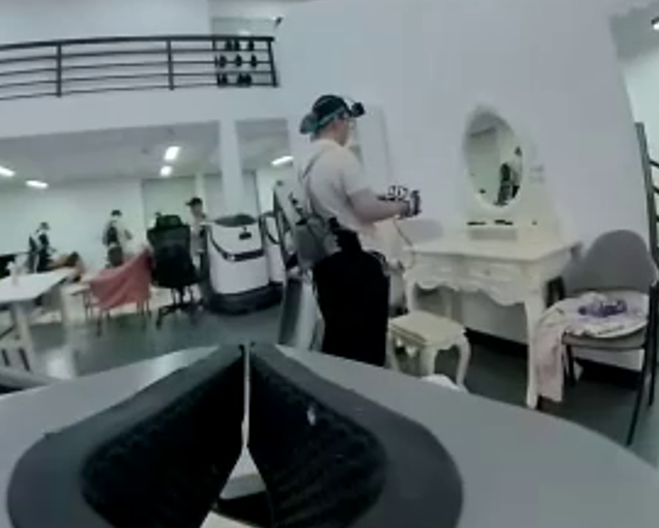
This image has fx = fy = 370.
- Depth check: is the surface at (438, 240) in front of the surface at (211, 333) from the camera's point of view?
A) Yes
B) No
- A) Yes
- What's the distance to the surface at (262, 231) from the camera position?
A) 4.16 m
B) 2.06 m
C) 1.02 m
D) 8.42 m
- A) 4.16 m
- How far into the scene is the surface at (399, 89), counting from the camera?
A) 1.64 m
B) 8.29 m
C) 4.83 m
D) 2.81 m
- D) 2.81 m
- What's the z-distance of the surface at (325, 11) from the camera?
A) 4.97 m
B) 3.44 m
C) 7.20 m
- B) 3.44 m
- nearer the camera? the surface at (442, 23) or the surface at (25, 20)
A) the surface at (442, 23)
B) the surface at (25, 20)
- A) the surface at (442, 23)
- how far is the surface at (211, 333) from the surface at (325, 11) in real life
A) 3.60 m
B) 1.92 m
- A) 3.60 m
